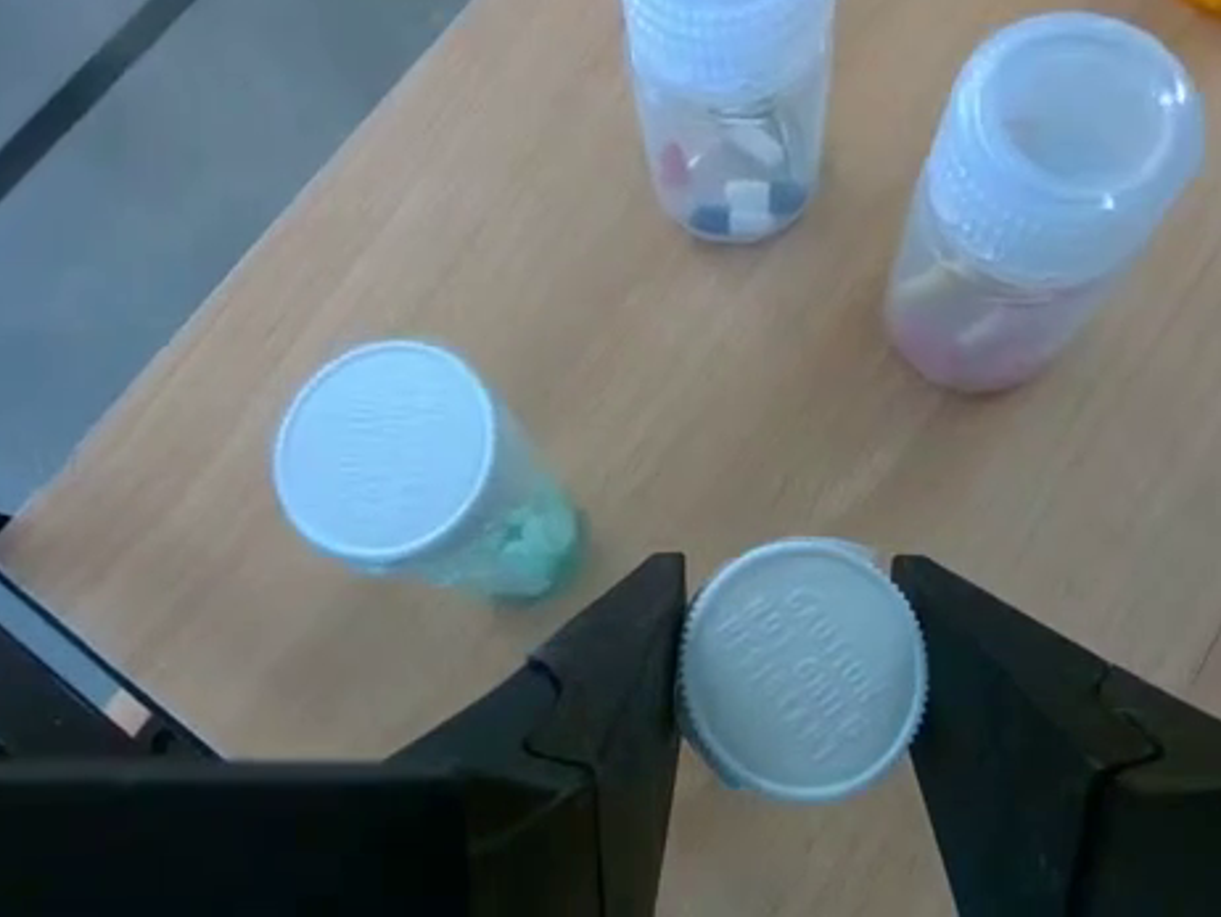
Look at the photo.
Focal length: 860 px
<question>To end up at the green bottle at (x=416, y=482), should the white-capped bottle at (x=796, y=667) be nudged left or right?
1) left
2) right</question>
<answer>1)</answer>
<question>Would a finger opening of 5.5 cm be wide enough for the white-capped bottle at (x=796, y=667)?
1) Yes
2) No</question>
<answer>1)</answer>
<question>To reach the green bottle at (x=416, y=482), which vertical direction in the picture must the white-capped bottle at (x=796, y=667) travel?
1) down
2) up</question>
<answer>2)</answer>
